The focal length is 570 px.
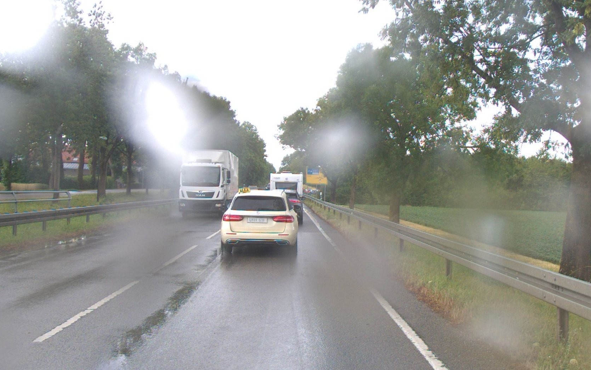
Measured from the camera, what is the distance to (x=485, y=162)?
90.3 ft

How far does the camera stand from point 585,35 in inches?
275

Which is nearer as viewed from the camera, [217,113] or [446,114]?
[446,114]

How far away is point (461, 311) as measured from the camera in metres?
7.09

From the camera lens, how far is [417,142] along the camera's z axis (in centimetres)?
2700

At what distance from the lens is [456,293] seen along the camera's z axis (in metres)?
7.78

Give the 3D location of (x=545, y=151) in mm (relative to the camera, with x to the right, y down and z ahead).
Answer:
(7060, -905, 16165)

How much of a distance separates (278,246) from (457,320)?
635 centimetres

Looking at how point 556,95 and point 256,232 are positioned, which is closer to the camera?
point 556,95

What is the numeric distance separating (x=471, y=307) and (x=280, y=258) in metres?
6.33

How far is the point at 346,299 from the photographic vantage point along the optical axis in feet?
26.4

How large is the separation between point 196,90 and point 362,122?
32.2m

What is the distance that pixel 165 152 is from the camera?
5758 centimetres

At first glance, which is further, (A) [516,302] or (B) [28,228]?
(B) [28,228]

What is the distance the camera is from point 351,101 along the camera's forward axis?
90.1 ft

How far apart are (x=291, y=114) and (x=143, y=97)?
23865 mm

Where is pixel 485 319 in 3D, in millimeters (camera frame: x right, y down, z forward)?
(2171, 1467, 6544)

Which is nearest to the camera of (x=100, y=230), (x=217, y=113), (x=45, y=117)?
(x=100, y=230)

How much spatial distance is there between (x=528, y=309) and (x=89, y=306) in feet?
18.4

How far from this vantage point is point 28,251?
14685 mm

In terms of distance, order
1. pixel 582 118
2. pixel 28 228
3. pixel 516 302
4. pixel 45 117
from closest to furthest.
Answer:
pixel 516 302 < pixel 582 118 < pixel 28 228 < pixel 45 117

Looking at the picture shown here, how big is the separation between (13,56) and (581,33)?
36.6 m

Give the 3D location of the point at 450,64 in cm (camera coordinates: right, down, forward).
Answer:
(356, -263, 1309)
